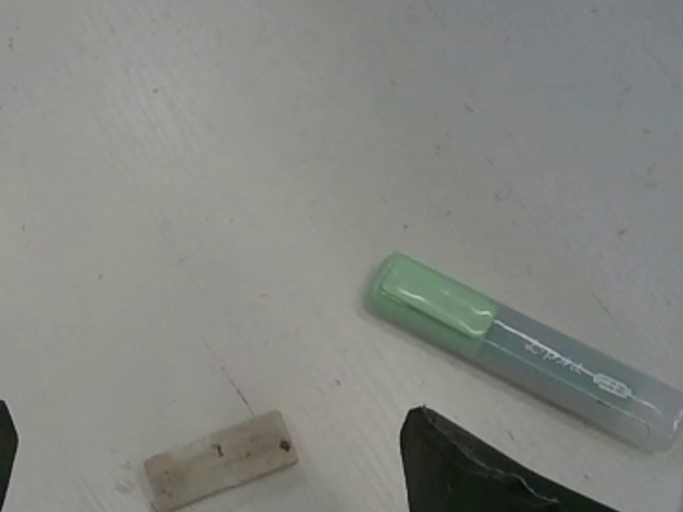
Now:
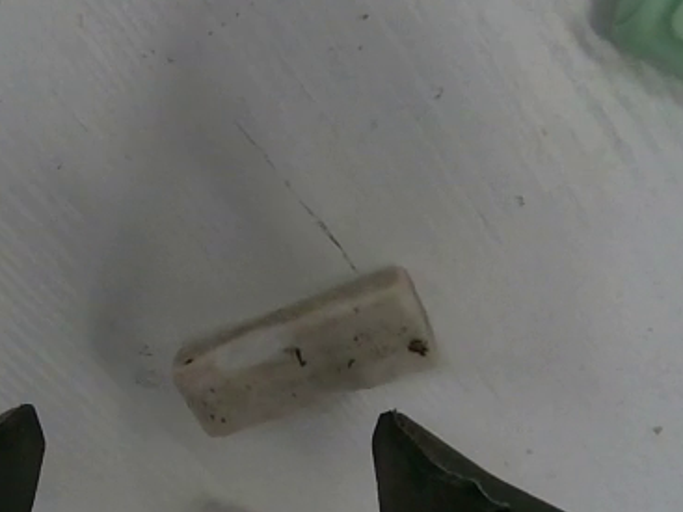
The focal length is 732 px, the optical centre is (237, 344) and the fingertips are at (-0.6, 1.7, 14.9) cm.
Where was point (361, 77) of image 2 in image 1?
[261, 320]
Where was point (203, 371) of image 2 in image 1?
[163, 460]
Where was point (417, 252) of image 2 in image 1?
[286, 405]
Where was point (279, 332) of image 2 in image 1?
[210, 438]
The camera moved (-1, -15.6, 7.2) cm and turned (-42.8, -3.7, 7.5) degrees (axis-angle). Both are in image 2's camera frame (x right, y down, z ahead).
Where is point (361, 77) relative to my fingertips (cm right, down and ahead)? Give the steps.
In image 1: (261, 320)
Lens distortion: small
Without the rotation = (261, 320) rotated by (42.8, 3.7, -7.5) degrees = (278, -389)
Parallax in y = -389 − 77 = -466 px
Pixels from centre = -389 − 344 = -733 px
Depth = (focal length × move down − pixels from centre × move ahead) ÷ parallax = (732 × (-15.6) − (-733) × 7.2) ÷ (-466) = (-11419.2 − (-5277.6)) ÷ (-466) = -6141.6 ÷ (-466) = 13.2 cm
Right of the camera = (x − centre x) × depth ÷ focal length = (361 − 237) × 13.2 ÷ 732 = 2.2 cm
Down from the camera = (y − centre y) × depth ÷ focal length = (77 − 344) × 13.2 ÷ 732 = -4.8 cm
From the fingertips = (right, down, depth) − fingertips = (2.2, -4.8, 13.2) − (-0.6, 1.7, 14.9) = (2.8, -6.5, -1.7) cm
Between the fingers? no
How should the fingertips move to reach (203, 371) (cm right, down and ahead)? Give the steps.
In image 1: (163, 460)
Lens distortion: small
Without the rotation = (163, 460) rotated by (42.8, 3.7, -7.5) degrees = (180, -135)
Parallax in y = -135 − 371 = -506 px
Pixels from centre = -135 − 344 = -479 px
Depth = (focal length × move down − pixels from centre × move ahead) ÷ parallax = (732 × (-15.6) − (-479) × 7.2) ÷ (-506) = (-11419.2 − (-3448.8)) ÷ (-506) = -7970.4 ÷ (-506) = 15.8 cm
Right of the camera = (x − centre x) × depth ÷ focal length = (203 − 237) × 15.8 ÷ 732 = -0.7 cm
Down from the camera = (y − centre y) × depth ÷ focal length = (371 − 344) × 15.8 ÷ 732 = 0.6 cm
From the fingertips = (right, down, depth) − fingertips = (-0.7, 0.6, 15.8) − (-0.6, 1.7, 14.9) = (-0.1, -1.1, 0.9) cm
Between the fingers? maybe
